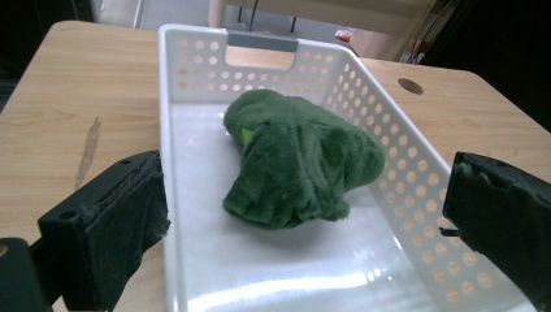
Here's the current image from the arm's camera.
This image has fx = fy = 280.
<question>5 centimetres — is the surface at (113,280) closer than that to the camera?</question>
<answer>No</answer>
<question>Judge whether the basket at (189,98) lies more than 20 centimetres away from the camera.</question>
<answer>Yes</answer>
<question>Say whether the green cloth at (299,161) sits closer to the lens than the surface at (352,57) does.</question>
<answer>Yes</answer>
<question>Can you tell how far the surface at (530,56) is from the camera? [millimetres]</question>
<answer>1037 millimetres</answer>
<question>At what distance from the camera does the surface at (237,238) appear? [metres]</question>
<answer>0.221 metres</answer>
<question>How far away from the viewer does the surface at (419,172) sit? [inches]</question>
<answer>9.5 inches</answer>
